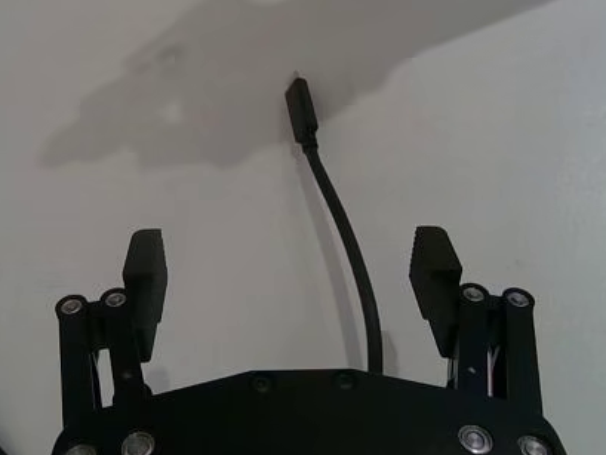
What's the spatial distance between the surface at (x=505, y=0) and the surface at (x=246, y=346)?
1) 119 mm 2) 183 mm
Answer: 2
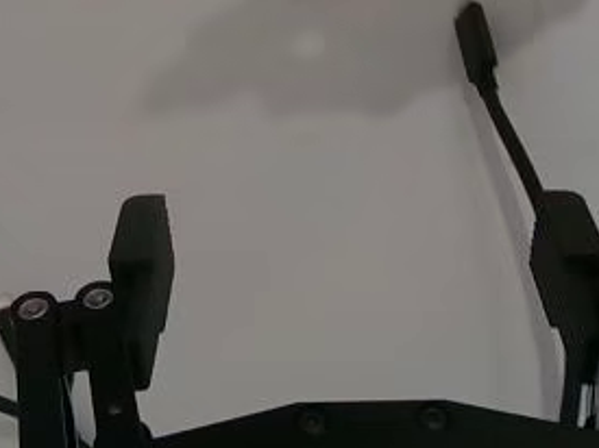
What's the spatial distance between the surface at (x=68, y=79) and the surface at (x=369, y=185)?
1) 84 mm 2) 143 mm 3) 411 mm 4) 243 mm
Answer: 2
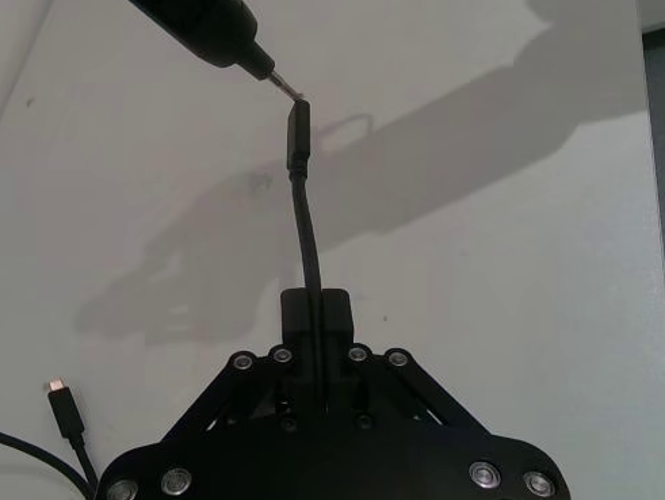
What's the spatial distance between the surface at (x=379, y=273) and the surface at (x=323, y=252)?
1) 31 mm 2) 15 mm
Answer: 1
